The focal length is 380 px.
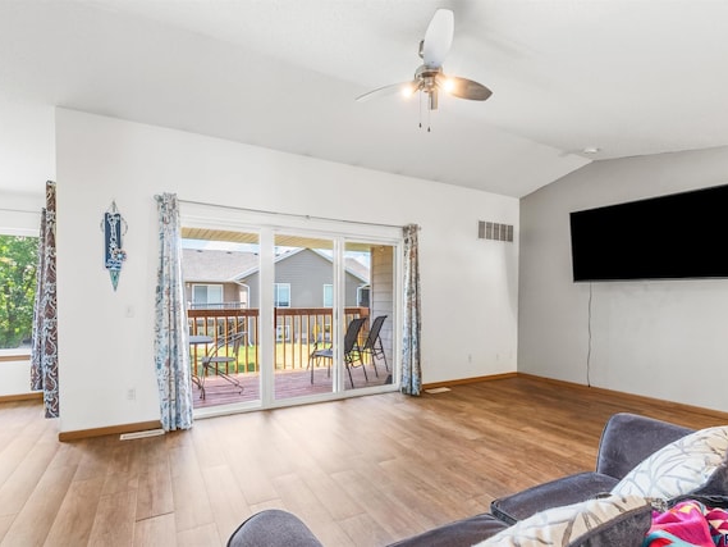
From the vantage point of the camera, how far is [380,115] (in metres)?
3.72

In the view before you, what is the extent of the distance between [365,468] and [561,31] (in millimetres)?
3194

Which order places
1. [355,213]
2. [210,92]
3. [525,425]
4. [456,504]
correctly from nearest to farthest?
1. [456,504]
2. [210,92]
3. [525,425]
4. [355,213]

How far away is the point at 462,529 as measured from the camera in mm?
1340

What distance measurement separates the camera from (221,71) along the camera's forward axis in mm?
2915

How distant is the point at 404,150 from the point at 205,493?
12.4 ft

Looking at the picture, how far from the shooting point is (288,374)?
5.12m

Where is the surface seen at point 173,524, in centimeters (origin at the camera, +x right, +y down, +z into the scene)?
(-108, 142, 211)

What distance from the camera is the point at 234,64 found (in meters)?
2.87

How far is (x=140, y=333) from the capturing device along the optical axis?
3.48m

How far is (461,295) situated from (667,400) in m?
2.62

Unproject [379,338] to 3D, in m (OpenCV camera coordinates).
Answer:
(0.20, 0.90, 5.21)

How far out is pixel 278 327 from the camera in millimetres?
4557

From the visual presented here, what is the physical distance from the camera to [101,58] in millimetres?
2664

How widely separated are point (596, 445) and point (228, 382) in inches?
155

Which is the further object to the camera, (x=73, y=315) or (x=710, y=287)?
(x=710, y=287)

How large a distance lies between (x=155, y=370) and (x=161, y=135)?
88.2 inches

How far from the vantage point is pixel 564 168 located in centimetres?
536

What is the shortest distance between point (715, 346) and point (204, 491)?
17.0 feet

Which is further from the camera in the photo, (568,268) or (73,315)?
(568,268)

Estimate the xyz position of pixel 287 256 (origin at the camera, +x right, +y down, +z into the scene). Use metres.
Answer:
(-0.90, -0.19, 4.39)

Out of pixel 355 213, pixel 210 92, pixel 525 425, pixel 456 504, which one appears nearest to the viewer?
pixel 456 504

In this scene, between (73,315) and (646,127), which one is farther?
(646,127)
